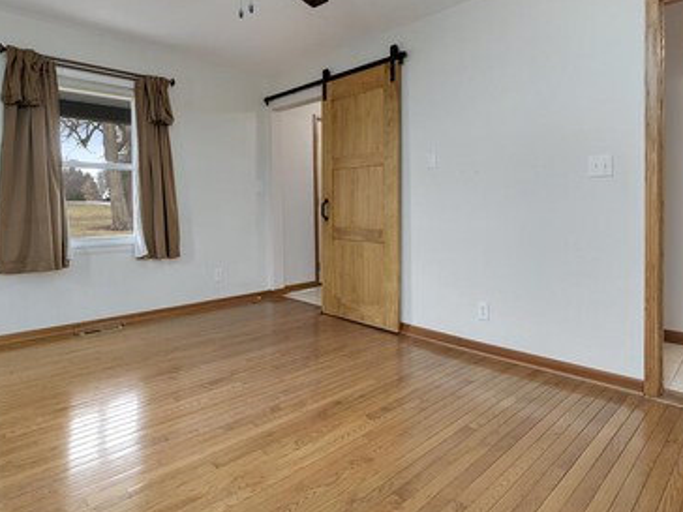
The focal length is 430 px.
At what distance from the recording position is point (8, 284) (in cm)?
369

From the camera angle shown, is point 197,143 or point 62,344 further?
point 197,143

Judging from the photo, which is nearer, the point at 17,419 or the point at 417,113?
the point at 17,419

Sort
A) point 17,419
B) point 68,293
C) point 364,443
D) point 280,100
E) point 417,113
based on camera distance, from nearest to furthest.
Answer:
point 364,443 < point 17,419 < point 417,113 < point 68,293 < point 280,100

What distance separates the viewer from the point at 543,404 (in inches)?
89.9

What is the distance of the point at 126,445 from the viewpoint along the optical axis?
2.13 metres

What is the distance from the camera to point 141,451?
207 centimetres

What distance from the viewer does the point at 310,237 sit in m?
5.73

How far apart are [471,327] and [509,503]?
161 centimetres

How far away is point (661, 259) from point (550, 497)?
1396 millimetres

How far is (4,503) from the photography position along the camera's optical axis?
180cm

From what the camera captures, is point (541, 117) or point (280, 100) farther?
point (280, 100)

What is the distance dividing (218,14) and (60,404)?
281 centimetres

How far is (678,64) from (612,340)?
2.14 meters

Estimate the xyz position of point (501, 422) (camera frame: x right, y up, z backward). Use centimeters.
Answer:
(79, -79, -213)

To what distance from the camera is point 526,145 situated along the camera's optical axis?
8.66ft

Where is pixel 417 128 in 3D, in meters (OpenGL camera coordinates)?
(0.63, 1.03, -3.32)

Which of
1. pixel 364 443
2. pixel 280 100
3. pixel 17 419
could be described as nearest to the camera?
pixel 364 443

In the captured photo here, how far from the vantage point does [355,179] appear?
12.6ft

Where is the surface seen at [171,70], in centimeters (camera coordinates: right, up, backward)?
(-164, 186, -426)

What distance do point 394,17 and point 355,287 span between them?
2.31 meters

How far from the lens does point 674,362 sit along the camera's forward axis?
8.81 ft

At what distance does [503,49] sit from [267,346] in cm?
274
